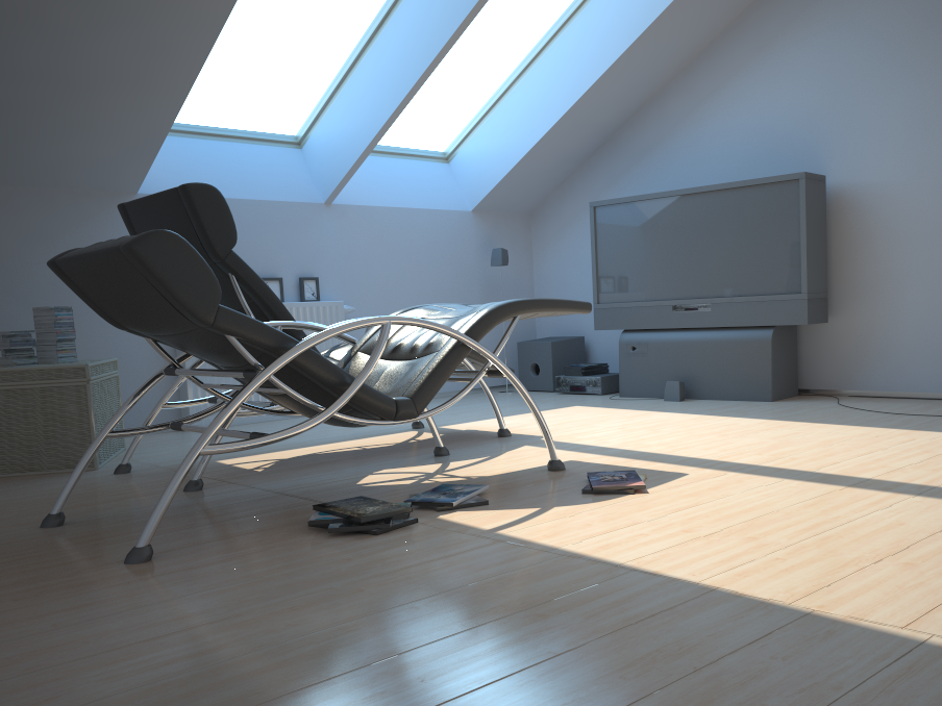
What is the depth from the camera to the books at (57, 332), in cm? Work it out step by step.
Opposite edges: (54, 306), (54, 364)
True span across the view: about 29.7 cm
Span in pixels = 364 - 306 = 58 px
Focal length: about 920 px
Depth = focal length * true span / span in pixels = 920 * 29.7 / 58 = 471.1 cm
